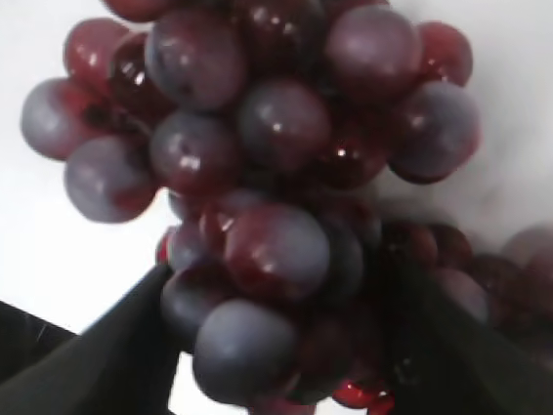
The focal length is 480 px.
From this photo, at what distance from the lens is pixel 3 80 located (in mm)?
133

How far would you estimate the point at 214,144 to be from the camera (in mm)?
88

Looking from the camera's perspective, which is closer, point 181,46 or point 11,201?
point 181,46

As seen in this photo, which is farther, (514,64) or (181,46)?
(514,64)

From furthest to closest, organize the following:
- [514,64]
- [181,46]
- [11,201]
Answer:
1. [11,201]
2. [514,64]
3. [181,46]

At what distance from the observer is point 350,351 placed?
95mm

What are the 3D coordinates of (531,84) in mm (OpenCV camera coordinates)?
(62, -30, 116)

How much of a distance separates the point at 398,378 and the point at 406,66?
0.067 m

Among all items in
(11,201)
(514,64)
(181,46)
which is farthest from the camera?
(11,201)

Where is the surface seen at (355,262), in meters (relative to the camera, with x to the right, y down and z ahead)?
(0.015, 0.011, 0.094)

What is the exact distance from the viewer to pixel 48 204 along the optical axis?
154 millimetres

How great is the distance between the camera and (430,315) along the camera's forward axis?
9.0cm

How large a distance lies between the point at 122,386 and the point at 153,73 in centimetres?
5.3

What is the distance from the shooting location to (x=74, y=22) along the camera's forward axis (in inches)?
4.86

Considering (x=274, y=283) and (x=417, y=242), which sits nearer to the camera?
(x=274, y=283)

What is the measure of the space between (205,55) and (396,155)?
1.64 inches

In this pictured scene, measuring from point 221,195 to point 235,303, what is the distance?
0.070 feet

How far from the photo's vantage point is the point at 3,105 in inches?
5.42

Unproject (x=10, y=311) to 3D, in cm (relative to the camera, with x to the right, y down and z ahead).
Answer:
(-9.9, 3.9, 18.4)

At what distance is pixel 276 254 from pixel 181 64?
1.41 inches

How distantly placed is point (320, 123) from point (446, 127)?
0.024 meters

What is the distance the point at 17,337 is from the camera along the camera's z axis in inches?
7.41

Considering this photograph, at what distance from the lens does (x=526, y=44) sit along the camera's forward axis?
0.111m
